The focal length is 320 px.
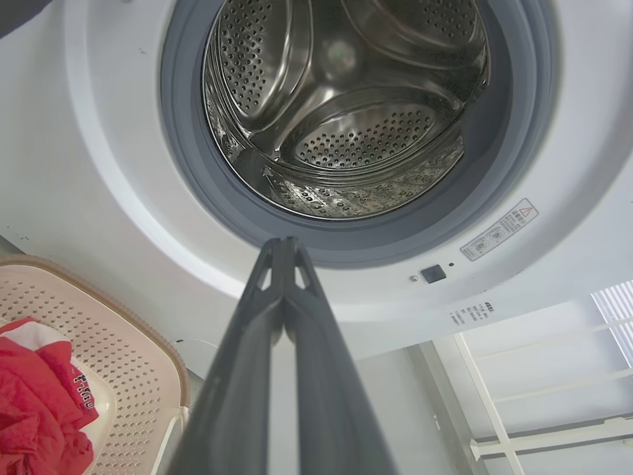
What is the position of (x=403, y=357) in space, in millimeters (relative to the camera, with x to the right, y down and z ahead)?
(405, 564, 1578)

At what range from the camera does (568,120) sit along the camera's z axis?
283 mm

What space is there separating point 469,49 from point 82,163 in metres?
0.625

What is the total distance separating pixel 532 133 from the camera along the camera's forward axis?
0.289 metres

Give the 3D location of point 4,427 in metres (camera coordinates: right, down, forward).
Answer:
(-0.318, 0.195, 0.295)

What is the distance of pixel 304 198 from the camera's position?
0.726m

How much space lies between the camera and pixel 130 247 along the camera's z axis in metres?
0.393

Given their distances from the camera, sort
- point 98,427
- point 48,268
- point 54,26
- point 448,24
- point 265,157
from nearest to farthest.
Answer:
point 54,26 → point 48,268 → point 98,427 → point 448,24 → point 265,157

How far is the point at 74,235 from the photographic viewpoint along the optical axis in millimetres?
392

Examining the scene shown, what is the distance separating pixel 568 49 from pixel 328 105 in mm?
479

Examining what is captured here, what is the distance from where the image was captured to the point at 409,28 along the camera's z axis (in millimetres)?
570

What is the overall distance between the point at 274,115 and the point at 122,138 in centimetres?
42.2

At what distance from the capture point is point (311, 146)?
74.0 centimetres

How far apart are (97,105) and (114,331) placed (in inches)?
11.32

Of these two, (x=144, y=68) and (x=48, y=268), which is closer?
(x=144, y=68)

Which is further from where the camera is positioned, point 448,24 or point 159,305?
point 448,24

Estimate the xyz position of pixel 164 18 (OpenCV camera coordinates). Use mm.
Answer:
(-129, -186, 257)

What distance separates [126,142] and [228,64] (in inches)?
15.55

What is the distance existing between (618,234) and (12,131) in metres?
0.624

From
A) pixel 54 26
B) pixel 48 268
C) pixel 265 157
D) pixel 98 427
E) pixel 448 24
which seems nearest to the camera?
pixel 54 26

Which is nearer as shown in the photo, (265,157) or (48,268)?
(48,268)

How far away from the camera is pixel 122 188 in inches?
13.92

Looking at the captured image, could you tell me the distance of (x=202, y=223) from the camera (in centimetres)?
38.7
